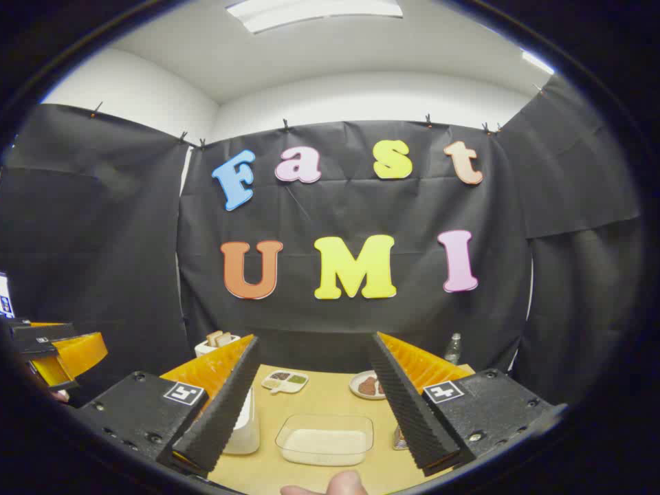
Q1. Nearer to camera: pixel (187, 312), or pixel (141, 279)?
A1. Pixel (141, 279).

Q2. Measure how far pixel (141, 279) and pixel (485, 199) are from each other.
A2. 175.2 cm.

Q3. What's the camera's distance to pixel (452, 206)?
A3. 95.9 cm.

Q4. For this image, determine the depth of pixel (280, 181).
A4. 105.2 cm.

